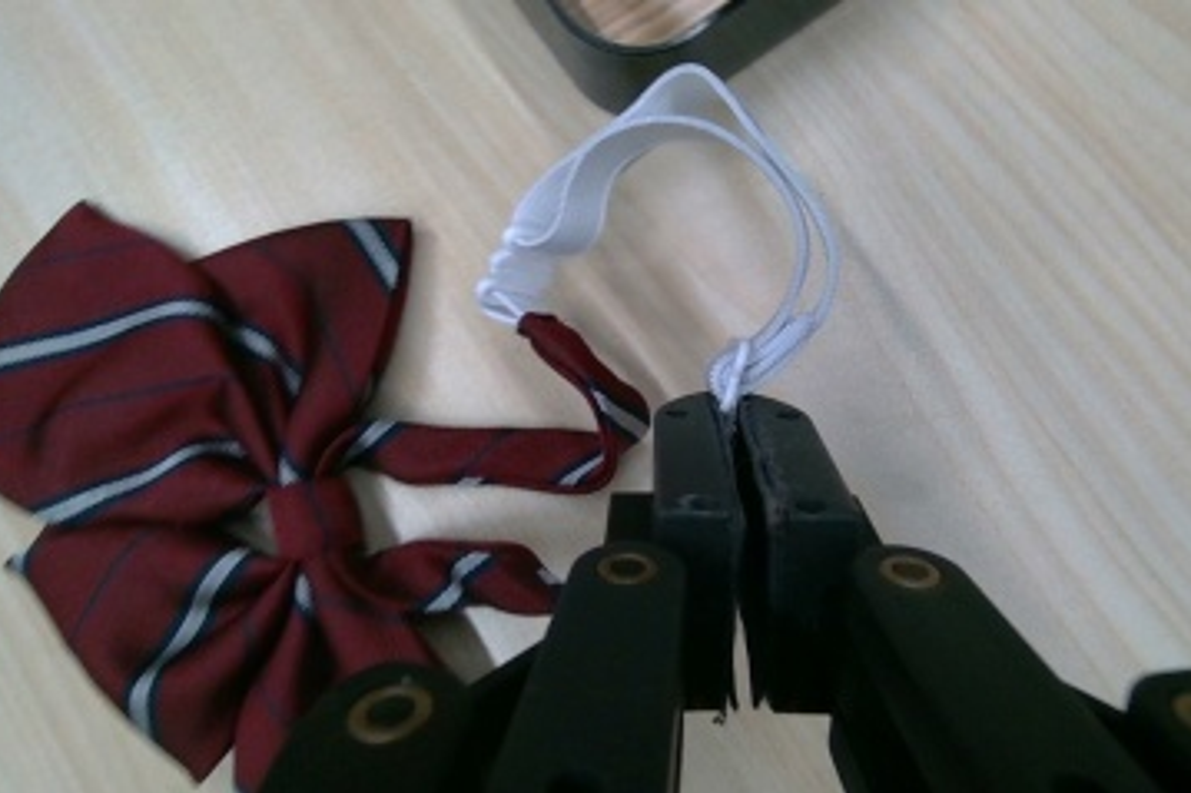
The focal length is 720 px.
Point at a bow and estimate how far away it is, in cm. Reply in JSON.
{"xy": [164, 376], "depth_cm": 14.9}
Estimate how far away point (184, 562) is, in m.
0.146
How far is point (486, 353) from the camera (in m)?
0.165
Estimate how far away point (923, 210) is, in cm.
16.8
